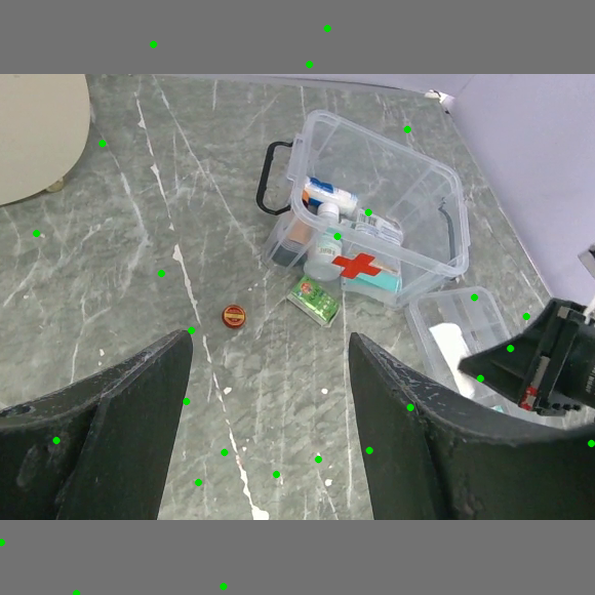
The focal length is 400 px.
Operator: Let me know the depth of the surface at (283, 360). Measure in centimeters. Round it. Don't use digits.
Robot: forty-five centimetres
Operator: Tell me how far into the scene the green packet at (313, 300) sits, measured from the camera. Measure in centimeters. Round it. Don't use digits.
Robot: forty-eight centimetres
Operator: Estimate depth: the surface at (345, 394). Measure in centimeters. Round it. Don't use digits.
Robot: forty-seven centimetres
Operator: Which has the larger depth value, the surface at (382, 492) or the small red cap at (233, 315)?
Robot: the small red cap at (233, 315)
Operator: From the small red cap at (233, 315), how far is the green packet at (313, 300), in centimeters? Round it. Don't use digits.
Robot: ten centimetres
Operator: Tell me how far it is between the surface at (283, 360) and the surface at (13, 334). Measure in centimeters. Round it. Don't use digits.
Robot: twenty-seven centimetres
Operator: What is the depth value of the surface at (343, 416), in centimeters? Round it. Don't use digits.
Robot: forty-five centimetres
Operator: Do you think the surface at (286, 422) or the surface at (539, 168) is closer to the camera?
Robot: the surface at (286, 422)
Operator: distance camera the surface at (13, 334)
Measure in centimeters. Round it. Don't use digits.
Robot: thirty-six centimetres
